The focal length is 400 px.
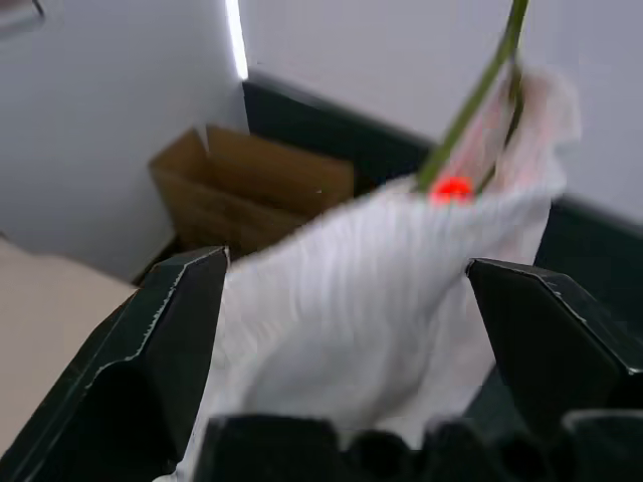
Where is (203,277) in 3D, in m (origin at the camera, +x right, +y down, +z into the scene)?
(-0.024, 0.008, 0.084)

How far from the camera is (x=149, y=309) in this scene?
0.066 m

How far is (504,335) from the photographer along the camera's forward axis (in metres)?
0.087

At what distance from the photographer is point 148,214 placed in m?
0.866

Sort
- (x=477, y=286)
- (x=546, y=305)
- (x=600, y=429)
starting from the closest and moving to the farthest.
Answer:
(x=600, y=429)
(x=546, y=305)
(x=477, y=286)

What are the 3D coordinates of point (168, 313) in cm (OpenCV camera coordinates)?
(-2.5, 1.2, 6.6)

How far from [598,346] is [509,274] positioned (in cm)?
2.7

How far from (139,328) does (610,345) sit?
74 millimetres

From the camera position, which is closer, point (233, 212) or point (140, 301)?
point (140, 301)

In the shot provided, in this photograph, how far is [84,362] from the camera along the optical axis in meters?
0.059

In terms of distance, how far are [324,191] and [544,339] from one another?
0.821m

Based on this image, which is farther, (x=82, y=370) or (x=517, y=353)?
(x=517, y=353)

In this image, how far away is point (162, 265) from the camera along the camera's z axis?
0.255 ft

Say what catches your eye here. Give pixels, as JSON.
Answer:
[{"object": "shorts", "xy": [382, 300]}, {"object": "cardboard box", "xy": [252, 191]}, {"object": "grey-green wire", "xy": [470, 105]}]

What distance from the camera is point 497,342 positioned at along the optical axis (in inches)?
3.55

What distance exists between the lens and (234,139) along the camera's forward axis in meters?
0.898

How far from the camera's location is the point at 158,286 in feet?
0.232

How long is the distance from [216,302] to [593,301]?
77mm
